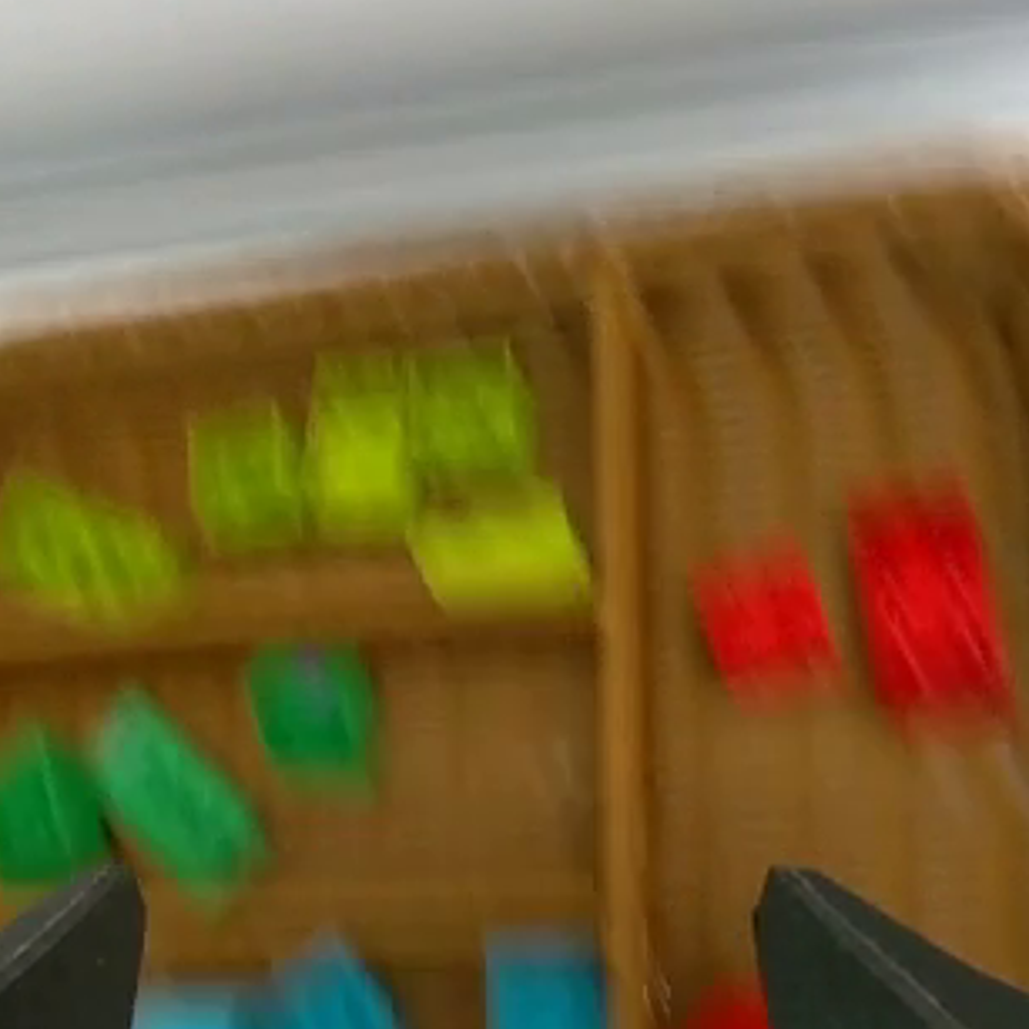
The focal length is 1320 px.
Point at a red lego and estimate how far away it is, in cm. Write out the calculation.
Location: (933, 638)
Edge pixels: (913, 493), (944, 712)
Apparent size = √((944 − 913)² + (712 − 493)²) = 221 px
Physical size ≈ 6.0 cm
Distance = focal length × physical size / apparent size = 1320 × 6.0 / 221 = 35.8 cm
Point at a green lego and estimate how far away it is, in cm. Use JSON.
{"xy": [38, 806], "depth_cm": 41.5}
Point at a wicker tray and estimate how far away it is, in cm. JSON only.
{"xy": [739, 363], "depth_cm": 38.2}
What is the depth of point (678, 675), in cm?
38.0
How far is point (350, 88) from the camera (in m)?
0.457
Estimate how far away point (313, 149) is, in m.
0.471
